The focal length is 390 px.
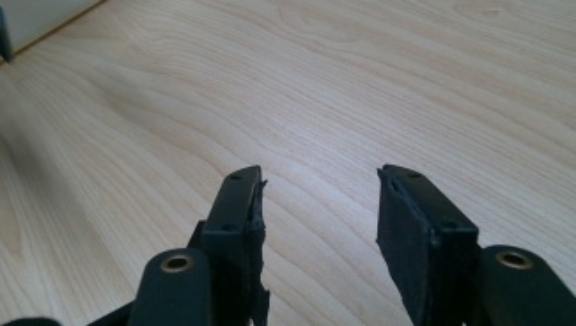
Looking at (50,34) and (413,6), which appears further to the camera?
(50,34)

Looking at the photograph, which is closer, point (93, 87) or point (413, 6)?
point (413, 6)

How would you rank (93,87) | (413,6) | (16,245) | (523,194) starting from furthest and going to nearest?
(93,87)
(413,6)
(16,245)
(523,194)

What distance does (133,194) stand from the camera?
8.46 inches

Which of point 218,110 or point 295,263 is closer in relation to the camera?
point 295,263

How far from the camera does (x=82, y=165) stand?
238mm

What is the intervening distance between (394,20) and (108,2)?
0.266 meters

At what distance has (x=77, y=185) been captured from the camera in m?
0.229

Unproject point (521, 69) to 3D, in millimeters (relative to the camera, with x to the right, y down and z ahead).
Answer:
(128, -51, 211)

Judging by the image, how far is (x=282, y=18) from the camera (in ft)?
0.945

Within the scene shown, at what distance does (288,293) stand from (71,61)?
0.272 meters

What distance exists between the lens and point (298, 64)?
0.252 m

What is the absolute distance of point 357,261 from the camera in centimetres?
16.5

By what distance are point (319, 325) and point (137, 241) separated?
10.2cm

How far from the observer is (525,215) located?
0.163 meters

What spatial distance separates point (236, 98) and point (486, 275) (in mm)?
201

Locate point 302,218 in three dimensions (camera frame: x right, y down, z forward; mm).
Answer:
(7, 27, 183)

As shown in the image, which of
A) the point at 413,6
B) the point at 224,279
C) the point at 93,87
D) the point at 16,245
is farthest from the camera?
the point at 93,87

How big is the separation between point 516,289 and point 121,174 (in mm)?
214

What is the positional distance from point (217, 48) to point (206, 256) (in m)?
0.236

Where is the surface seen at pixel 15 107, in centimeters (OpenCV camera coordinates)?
(-20.8, -4.2, 29.2)

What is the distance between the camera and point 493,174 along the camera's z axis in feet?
0.581

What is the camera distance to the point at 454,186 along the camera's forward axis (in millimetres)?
177
